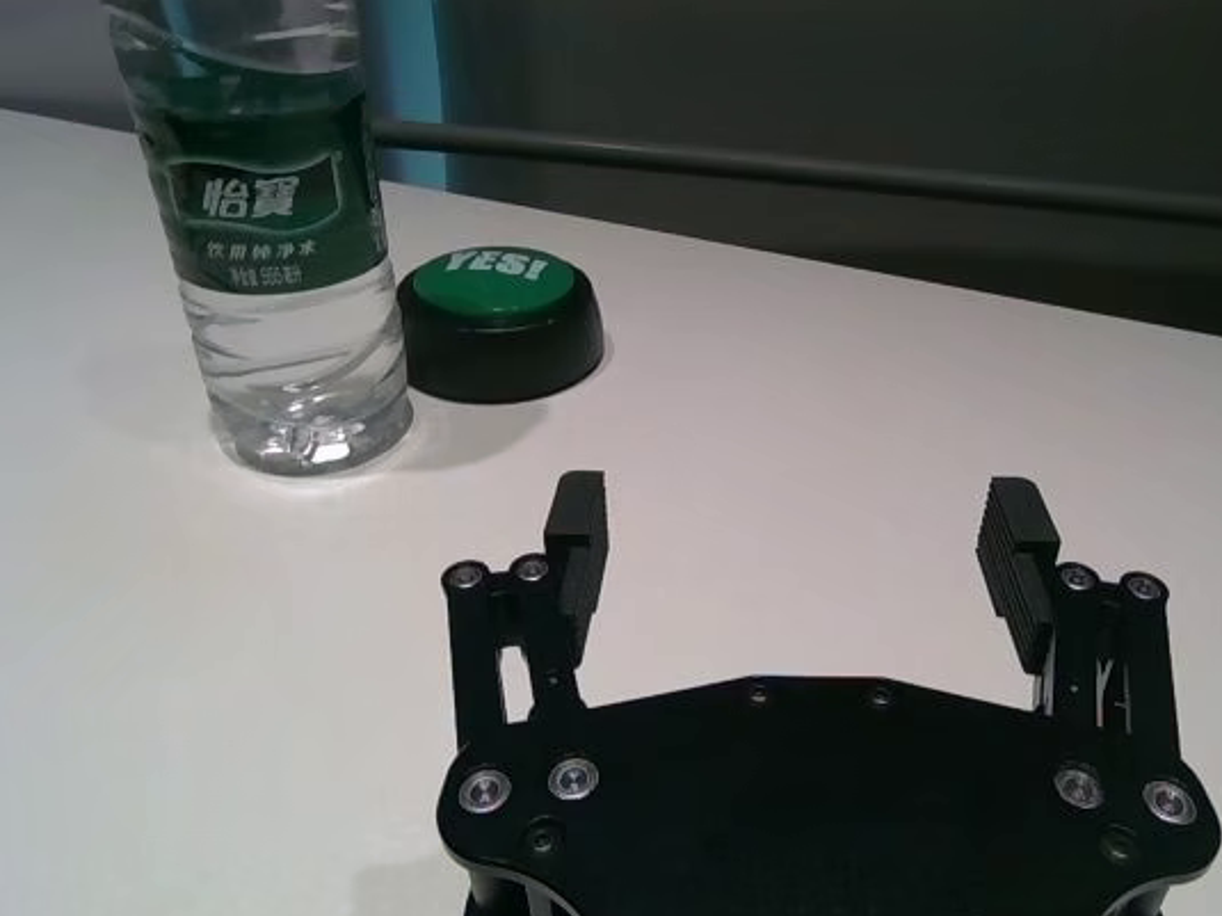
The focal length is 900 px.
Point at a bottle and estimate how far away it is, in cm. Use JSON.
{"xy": [263, 174], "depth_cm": 24.5}
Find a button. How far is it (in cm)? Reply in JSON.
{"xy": [499, 320], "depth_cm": 33.2}
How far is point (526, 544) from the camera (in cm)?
27.4
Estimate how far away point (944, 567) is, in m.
0.279
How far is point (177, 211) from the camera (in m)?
0.249
